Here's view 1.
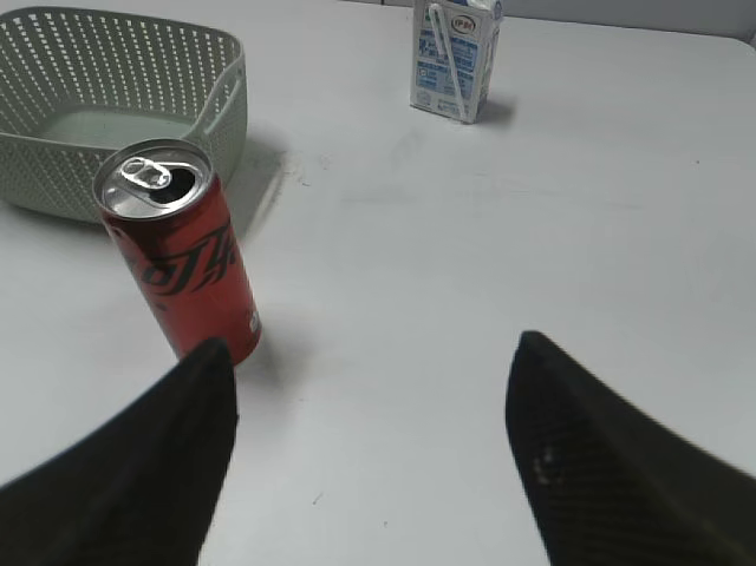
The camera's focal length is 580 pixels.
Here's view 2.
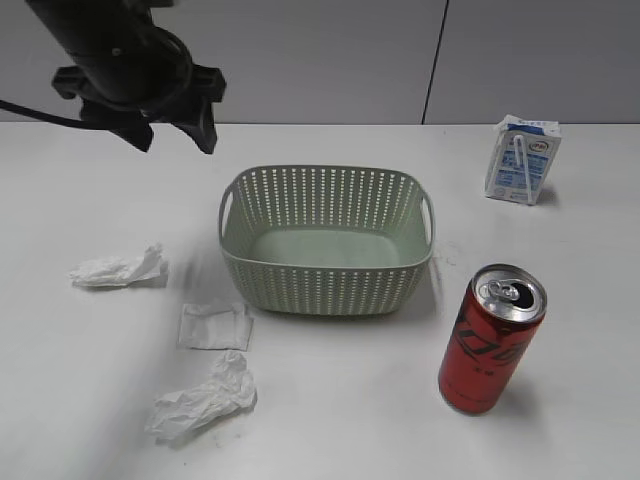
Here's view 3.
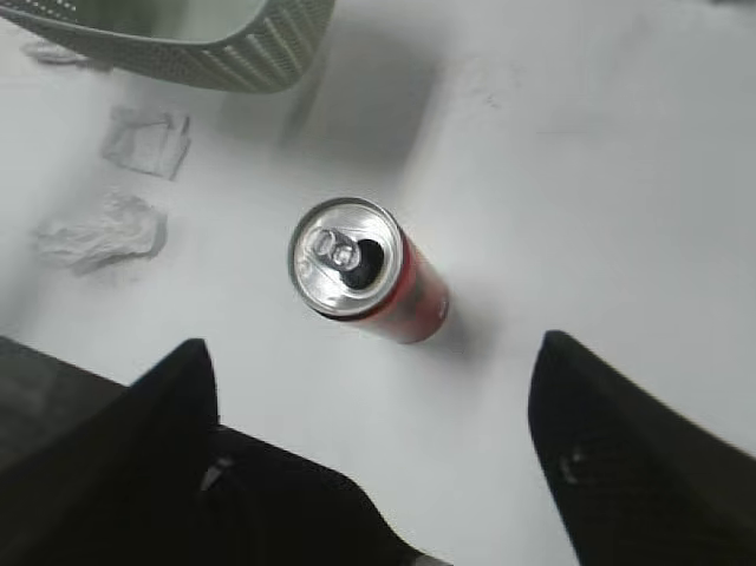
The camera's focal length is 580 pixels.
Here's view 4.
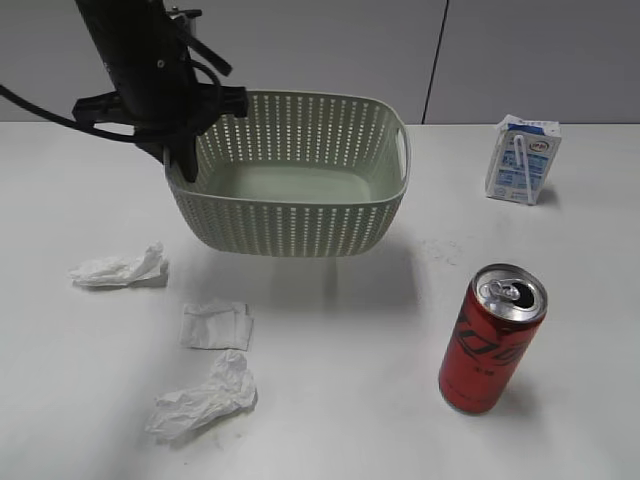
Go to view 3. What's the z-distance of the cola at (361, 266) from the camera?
~9.9 inches
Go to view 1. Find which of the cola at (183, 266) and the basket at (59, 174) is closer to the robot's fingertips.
the cola
